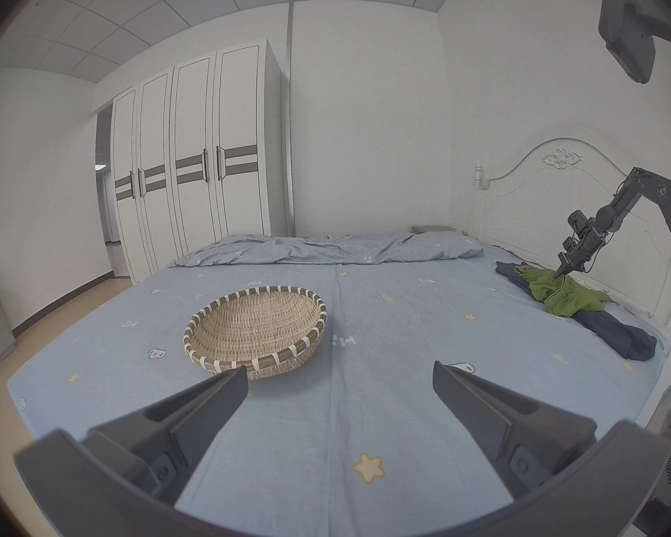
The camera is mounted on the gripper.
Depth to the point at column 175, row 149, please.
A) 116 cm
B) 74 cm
A
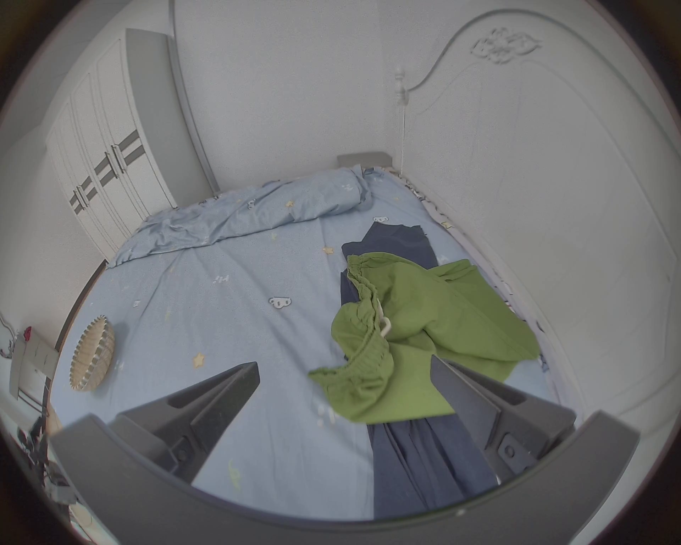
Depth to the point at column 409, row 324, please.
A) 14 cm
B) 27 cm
B
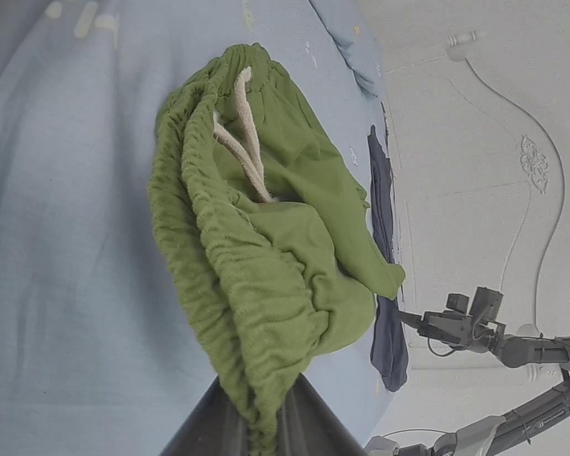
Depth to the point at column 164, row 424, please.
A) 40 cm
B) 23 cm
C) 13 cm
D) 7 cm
C
